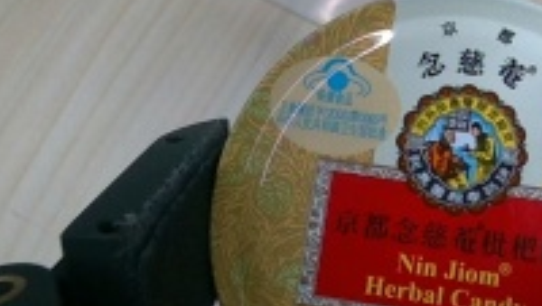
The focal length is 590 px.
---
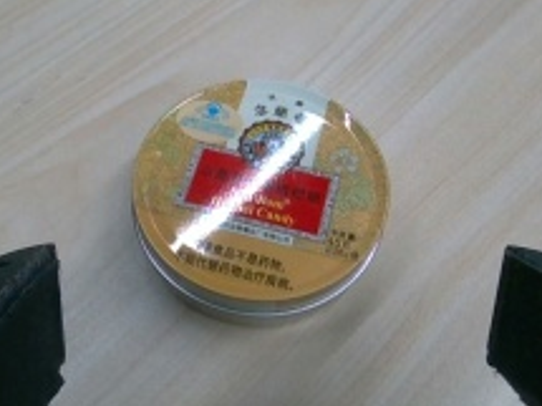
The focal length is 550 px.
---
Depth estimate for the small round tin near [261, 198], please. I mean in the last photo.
about 147 mm

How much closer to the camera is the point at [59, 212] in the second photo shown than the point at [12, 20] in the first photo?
101 mm

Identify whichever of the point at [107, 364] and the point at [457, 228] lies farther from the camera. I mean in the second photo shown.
the point at [457, 228]

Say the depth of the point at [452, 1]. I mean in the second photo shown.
about 224 mm

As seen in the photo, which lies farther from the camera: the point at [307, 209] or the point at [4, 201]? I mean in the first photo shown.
the point at [4, 201]

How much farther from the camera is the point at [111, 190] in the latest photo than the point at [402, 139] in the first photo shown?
95 mm

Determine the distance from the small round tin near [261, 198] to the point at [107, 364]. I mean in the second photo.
about 62 mm

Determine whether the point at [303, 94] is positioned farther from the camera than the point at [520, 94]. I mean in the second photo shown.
no

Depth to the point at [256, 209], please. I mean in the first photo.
about 82 mm

